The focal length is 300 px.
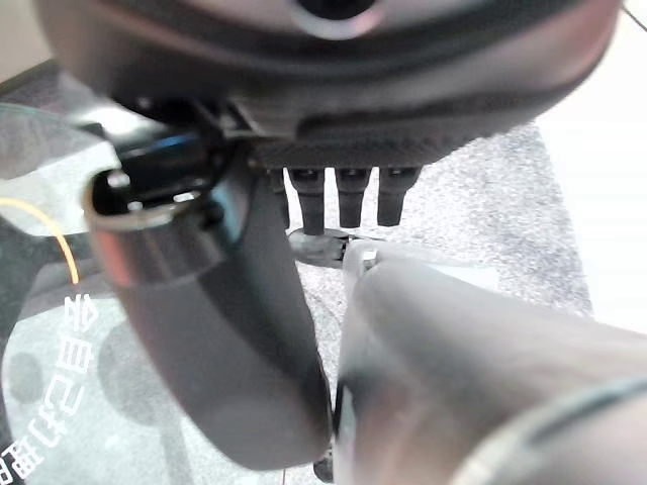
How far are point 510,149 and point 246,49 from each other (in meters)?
0.576

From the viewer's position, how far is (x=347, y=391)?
79 mm

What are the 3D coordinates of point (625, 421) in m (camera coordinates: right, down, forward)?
(0.041, 0.023, 0.040)

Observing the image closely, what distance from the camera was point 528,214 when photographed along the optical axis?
1.634 ft

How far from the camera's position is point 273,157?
2.65 inches

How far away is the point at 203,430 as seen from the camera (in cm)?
6.6

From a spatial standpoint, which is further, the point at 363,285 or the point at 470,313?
the point at 363,285

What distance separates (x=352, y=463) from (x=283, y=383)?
0.026m

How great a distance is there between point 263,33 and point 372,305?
70mm

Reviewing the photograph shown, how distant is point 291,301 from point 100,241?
0.036m

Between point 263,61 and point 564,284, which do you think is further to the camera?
point 564,284

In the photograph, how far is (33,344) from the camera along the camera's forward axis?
204 mm

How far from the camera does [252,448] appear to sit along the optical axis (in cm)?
7.1

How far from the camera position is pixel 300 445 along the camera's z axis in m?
0.076

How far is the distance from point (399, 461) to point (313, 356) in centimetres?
3.1

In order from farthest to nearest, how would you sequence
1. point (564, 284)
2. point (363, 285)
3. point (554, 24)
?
point (564, 284) → point (363, 285) → point (554, 24)

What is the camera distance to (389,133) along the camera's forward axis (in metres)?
0.061

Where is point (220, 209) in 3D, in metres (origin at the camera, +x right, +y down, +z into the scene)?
(-0.016, -0.007, 0.049)

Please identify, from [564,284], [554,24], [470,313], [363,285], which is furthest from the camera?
[564,284]

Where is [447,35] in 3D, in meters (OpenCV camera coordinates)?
(0.018, -0.031, 0.043)

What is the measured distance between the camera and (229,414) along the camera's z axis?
6.3 centimetres

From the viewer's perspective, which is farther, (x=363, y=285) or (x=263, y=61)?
(x=363, y=285)

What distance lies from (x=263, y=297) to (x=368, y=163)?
4.2cm
